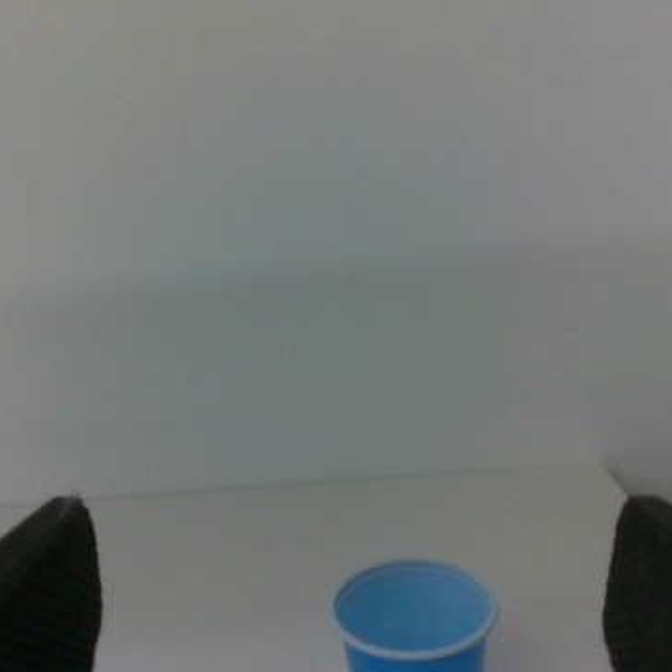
The lateral shift required before the jaws line up with the cup is 44 millimeters to the right.
